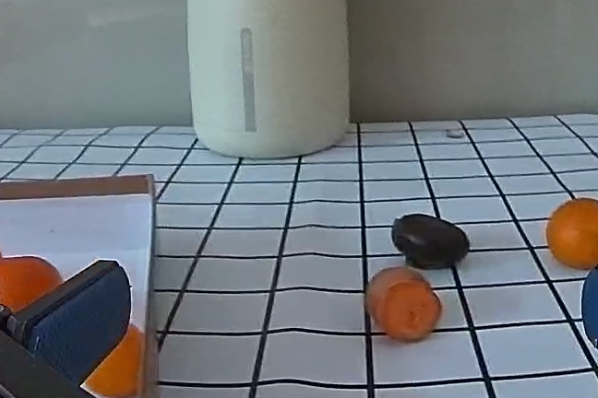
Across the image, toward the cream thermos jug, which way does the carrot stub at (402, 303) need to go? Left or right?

left

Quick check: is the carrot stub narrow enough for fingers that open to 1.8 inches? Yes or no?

Yes

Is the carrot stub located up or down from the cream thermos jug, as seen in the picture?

down

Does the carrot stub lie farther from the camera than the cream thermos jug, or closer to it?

closer

